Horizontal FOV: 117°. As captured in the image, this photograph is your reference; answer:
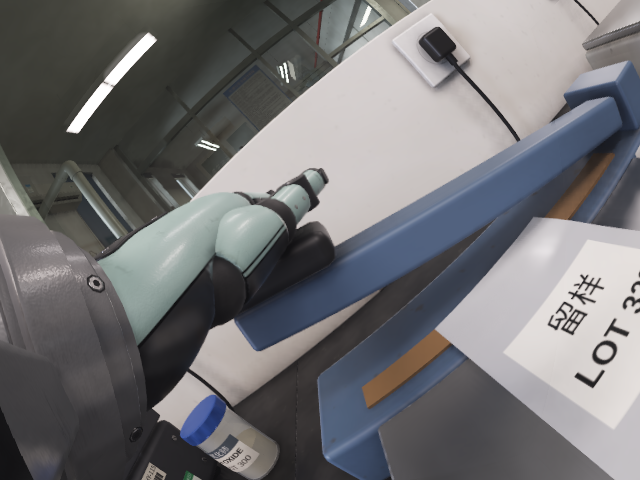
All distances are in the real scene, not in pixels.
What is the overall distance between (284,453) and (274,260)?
259 millimetres

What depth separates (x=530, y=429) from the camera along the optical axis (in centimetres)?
8.1

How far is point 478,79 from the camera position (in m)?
0.362

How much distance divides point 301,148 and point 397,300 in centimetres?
21.8

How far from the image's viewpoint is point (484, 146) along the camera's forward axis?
0.380 m

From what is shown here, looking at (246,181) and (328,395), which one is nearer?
(328,395)

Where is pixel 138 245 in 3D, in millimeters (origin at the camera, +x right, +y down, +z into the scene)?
(-46, 1, 71)

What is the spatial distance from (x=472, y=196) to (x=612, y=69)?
175mm

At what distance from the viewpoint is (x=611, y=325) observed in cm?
8.2

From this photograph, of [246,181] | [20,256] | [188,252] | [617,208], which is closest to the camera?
[20,256]

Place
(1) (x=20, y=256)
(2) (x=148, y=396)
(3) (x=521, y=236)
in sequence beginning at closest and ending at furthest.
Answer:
(1) (x=20, y=256) < (2) (x=148, y=396) < (3) (x=521, y=236)

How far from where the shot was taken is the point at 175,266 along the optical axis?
2.77 inches

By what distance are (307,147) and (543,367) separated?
0.337 m

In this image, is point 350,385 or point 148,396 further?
point 350,385

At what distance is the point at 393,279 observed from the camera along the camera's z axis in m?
0.140

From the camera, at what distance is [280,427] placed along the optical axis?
1.013 ft

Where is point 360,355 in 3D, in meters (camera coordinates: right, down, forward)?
(0.029, 0.083, 0.213)

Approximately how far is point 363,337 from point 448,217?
24.9 cm

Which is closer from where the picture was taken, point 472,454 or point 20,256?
point 20,256

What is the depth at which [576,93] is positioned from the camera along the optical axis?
0.161 meters

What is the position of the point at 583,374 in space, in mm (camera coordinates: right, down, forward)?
(98, 50, 79)

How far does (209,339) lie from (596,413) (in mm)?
439

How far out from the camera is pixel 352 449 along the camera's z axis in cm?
14.7
